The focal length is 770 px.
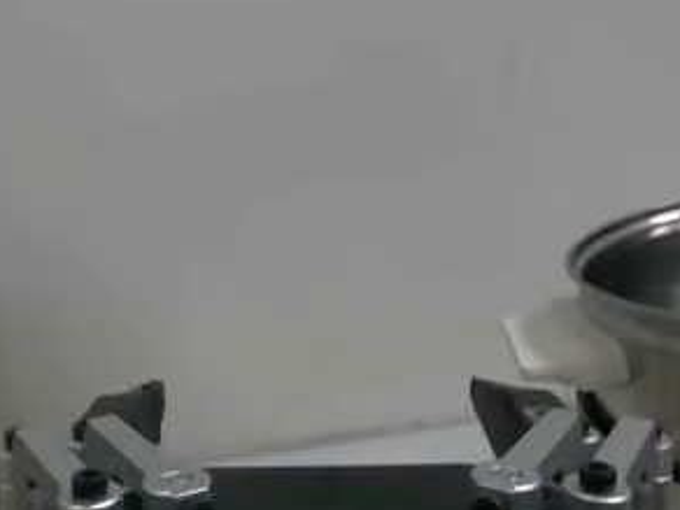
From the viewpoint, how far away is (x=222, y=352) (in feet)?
2.423

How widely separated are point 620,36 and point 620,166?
0.114m

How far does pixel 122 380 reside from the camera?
2.445 ft

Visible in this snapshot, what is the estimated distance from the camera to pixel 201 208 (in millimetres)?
707

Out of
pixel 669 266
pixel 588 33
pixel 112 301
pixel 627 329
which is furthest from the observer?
pixel 112 301

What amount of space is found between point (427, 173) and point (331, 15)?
16.5 centimetres

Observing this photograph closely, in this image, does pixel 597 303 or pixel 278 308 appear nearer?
pixel 597 303

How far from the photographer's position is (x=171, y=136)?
69.2 cm

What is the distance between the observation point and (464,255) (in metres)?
0.718

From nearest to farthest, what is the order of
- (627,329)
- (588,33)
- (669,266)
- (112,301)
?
(627,329) < (669,266) < (588,33) < (112,301)

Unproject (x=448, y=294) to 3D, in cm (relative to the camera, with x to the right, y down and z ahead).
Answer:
(9.9, 3.6, 72.6)

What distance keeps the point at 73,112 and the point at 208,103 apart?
0.417ft

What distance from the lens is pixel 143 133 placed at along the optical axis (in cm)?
69.1

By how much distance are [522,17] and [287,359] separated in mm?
378

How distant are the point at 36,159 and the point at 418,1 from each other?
14.91 inches

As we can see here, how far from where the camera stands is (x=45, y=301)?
72.7cm

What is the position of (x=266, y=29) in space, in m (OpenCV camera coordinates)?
(-0.066, -0.201, 0.670)

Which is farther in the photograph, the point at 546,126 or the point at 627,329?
the point at 546,126

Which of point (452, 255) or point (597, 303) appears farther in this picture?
point (452, 255)

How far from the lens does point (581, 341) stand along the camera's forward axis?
35.8 centimetres

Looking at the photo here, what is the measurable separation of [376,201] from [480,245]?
0.105 m

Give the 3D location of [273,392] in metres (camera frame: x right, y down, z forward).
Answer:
(-0.066, 0.132, 0.748)

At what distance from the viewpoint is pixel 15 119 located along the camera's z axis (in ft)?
2.254
